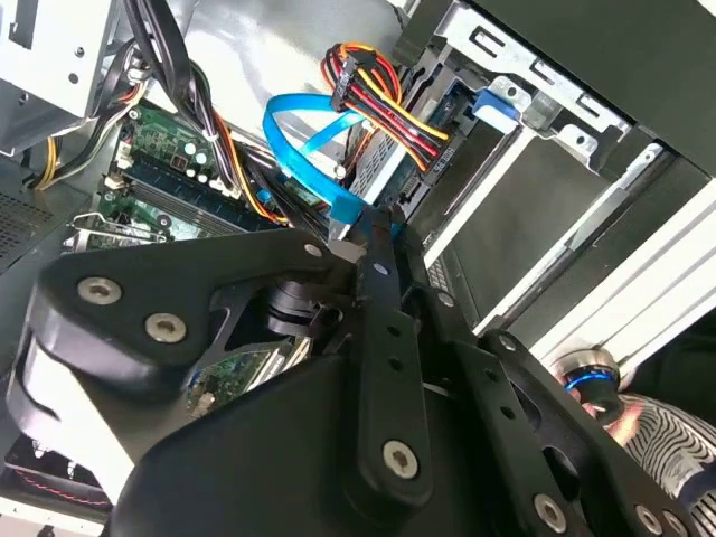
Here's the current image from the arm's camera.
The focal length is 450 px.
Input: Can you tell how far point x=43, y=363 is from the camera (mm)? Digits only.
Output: 67
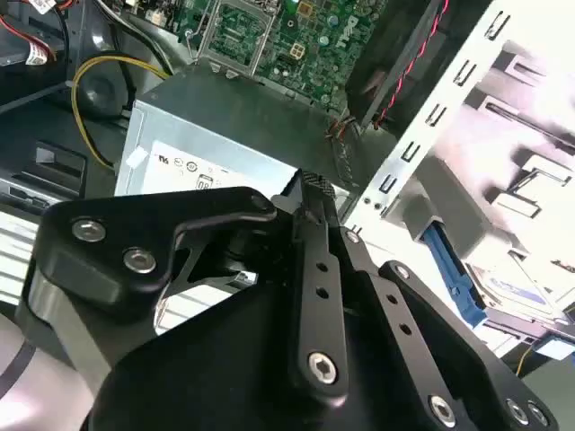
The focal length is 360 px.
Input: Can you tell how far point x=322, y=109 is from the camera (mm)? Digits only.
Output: 334
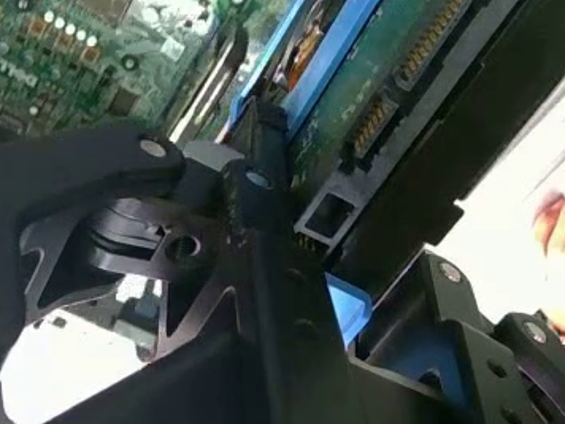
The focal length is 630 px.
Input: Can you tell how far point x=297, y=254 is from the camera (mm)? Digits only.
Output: 96
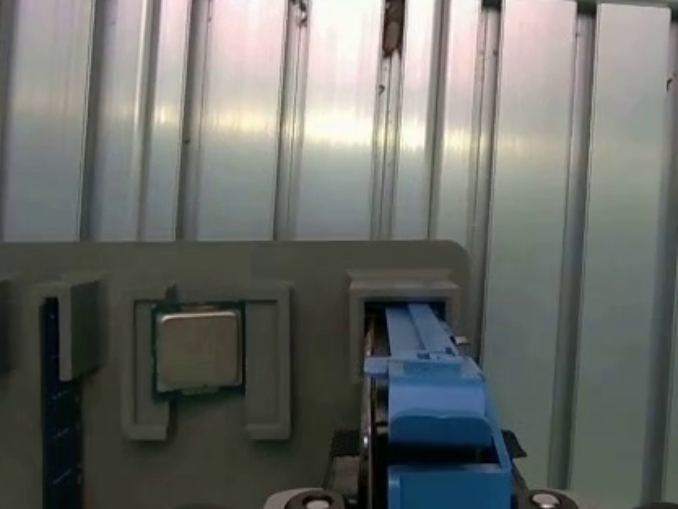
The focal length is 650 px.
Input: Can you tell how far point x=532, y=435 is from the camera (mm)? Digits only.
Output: 269
